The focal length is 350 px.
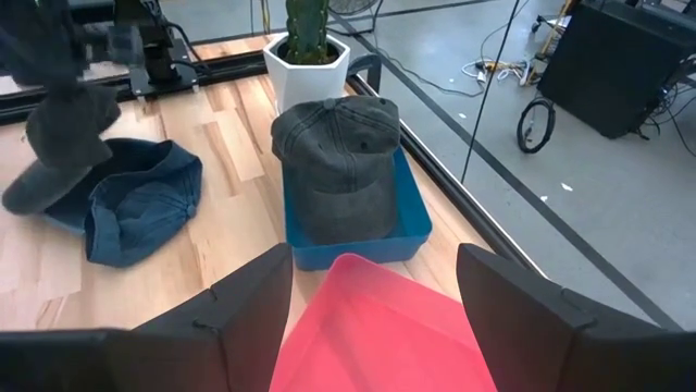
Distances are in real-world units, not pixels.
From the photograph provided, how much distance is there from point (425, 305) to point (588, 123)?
7.808 feet

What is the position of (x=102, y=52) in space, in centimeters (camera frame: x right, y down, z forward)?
(-27.2, -16.4, 39.1)

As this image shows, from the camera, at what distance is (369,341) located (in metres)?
0.414

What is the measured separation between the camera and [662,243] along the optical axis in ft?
5.318

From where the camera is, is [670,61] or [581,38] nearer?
[670,61]

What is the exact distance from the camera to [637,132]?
218.0 centimetres

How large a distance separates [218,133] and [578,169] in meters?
1.995

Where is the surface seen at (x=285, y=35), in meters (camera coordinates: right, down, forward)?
(-0.105, -0.287, 0.616)

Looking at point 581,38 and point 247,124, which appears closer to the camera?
point 247,124

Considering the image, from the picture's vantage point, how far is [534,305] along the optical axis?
0.231 ft

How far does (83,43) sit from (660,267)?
209.0cm

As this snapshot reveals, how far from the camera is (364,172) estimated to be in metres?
0.455

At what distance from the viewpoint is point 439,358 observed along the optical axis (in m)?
0.405

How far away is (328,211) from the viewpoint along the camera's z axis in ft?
1.557

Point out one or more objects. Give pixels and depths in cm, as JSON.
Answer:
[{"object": "cap", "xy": [56, 143], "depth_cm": 38.0}]

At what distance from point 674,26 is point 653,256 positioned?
1.225m

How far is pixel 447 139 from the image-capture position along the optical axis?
2063 mm

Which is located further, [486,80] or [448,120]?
[486,80]
